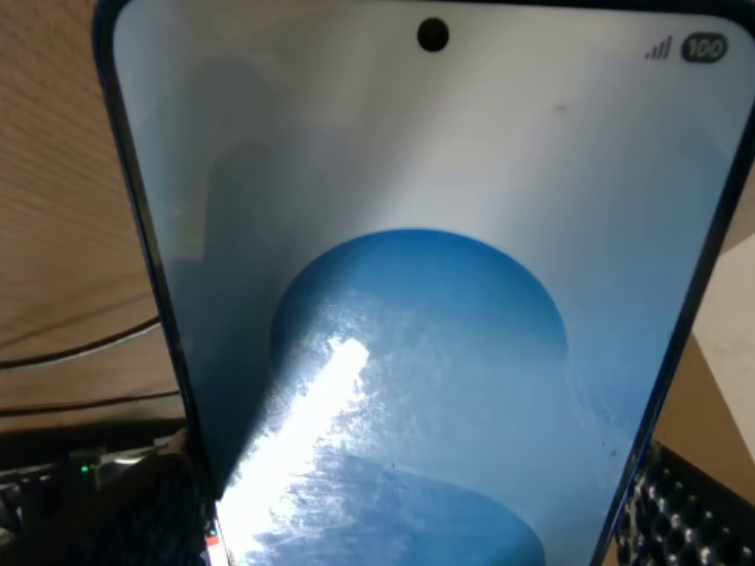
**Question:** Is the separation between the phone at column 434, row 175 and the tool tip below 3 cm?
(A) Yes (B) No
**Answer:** B

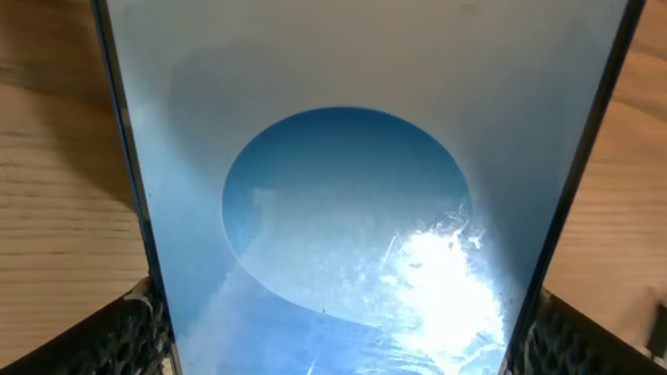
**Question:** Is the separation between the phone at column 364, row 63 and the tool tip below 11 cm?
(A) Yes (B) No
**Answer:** A

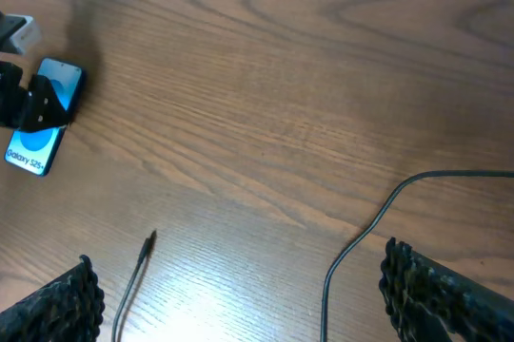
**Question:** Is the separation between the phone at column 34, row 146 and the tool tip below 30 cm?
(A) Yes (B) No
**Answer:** B

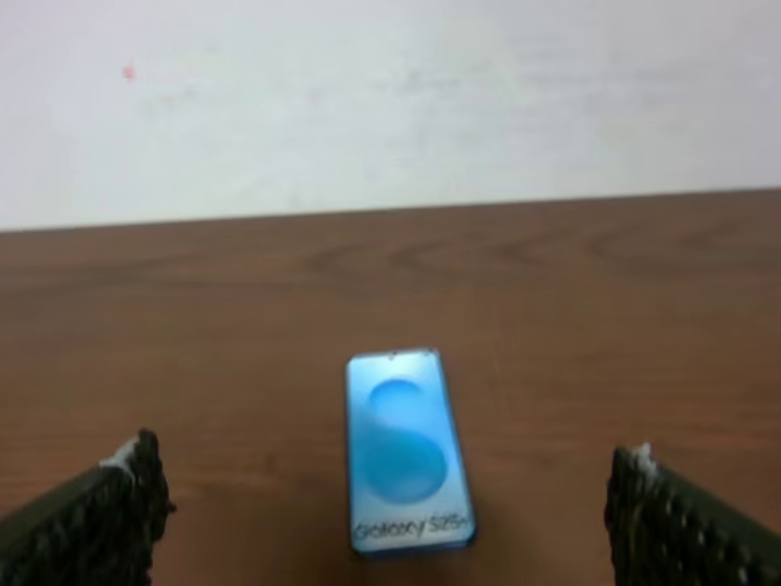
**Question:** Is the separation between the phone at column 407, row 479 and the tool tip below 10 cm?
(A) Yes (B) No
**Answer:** B

